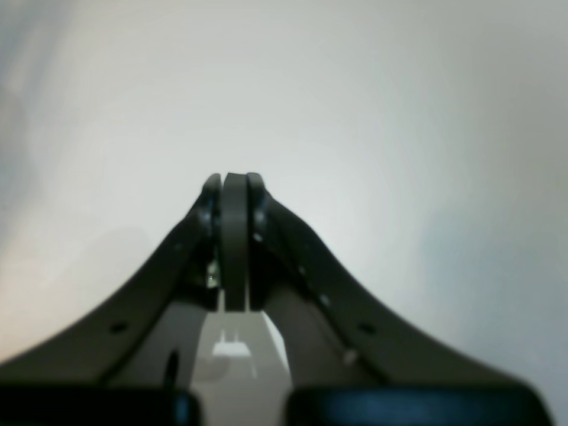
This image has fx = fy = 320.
camera-to-point at (214, 152) distance ... 8.2 inches
the point at (394, 152) z distance from camera ... 8.3 inches
deeper of the point at (559, 131) and the point at (429, 318) ... The point at (559, 131)
the point at (558, 337) distance from lens ... 7.3 inches
the point at (516, 219) distance from lens ... 8.0 inches
sensor-to-point at (473, 216) distance ... 7.9 inches
